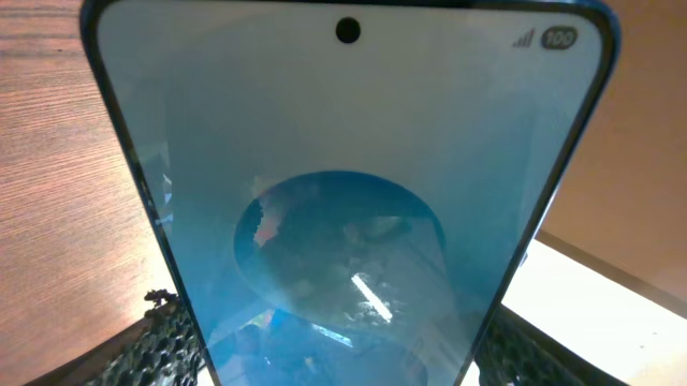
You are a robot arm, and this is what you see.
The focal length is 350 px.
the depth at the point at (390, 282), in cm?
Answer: 8.0
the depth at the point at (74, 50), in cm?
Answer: 21.1
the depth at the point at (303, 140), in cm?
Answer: 6.4
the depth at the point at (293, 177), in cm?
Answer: 6.8
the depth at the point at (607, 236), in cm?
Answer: 73.1
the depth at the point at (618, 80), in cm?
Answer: 64.3
